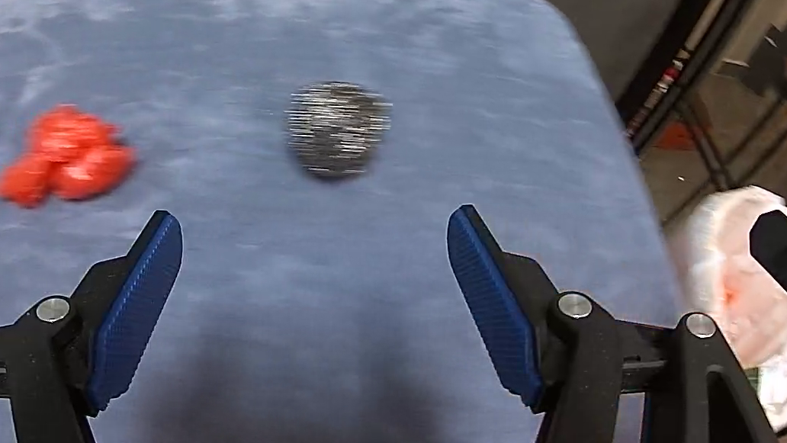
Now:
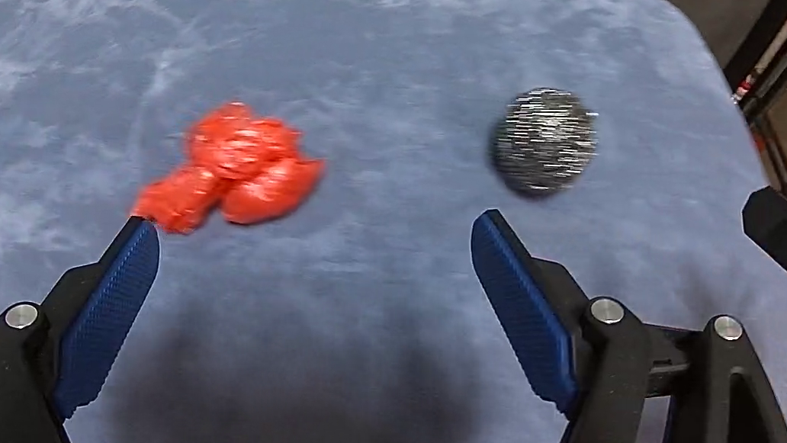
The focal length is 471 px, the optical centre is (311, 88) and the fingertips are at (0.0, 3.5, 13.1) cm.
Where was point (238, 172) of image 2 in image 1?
[60, 156]
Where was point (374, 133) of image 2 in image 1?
[189, 127]
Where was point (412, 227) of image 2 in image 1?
[210, 204]
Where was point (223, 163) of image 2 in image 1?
[49, 149]
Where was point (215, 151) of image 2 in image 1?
[45, 140]
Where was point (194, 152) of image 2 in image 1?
[32, 142]
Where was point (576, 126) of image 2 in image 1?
[355, 114]
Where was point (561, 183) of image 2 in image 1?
[345, 167]
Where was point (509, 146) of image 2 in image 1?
[293, 134]
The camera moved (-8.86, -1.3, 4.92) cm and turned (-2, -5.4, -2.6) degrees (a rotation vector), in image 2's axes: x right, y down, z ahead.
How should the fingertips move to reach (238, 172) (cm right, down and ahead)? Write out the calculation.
In image 1: (60, 156)
Lens distortion: too large to triangulate
Depth by eye ≈ 20.5 cm
Right of the camera = (x - centre x) × depth / focal length = (238 - 311) × 20.5 / 471 = -3.2 cm
Down from the camera = (y - centre y) × depth / focal length = (172 - 88) × 20.5 / 471 = 3.7 cm
Offset = (right, down, depth) - fingertips = (-3.2, 3.7, 20.5) - (0.0, 3.5, 13.1) = (-3.2, 0.2, 7.4) cm
Between the fingers? no
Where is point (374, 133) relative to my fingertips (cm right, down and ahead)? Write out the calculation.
In image 1: (189, 127)
Lens distortion: small
With the camera's turn undone = (189, 127) rotated by (2, 5.4, 2.6) degrees = (234, 105)
Parallax in x = 234 - 374 = -140 px
Pixels from centre = 234 - 311 = -77 px
Depth = (focal length × move right - pixels from centre × move ahead) / parallax = (471 × (-8.86) - (-77) × 4.92) / (-140) = (-4173.06 - (-378.84)) / (-140) = -3794.22 / (-140) = 27.1 cm
Right of the camera = (x - centre x) × depth / focal length = (374 - 311) × 27.1 / 471 = 3.6 cm
Down from the camera = (y - centre y) × depth / focal length = (133 - 88) × 27.1 / 471 = 2.6 cm
Offset = (right, down, depth) - fingertips = (3.6, 2.6, 27.1) - (0.0, 3.5, 13.1) = (3.6, -0.9, 14.0) cm
Between the fingers? no
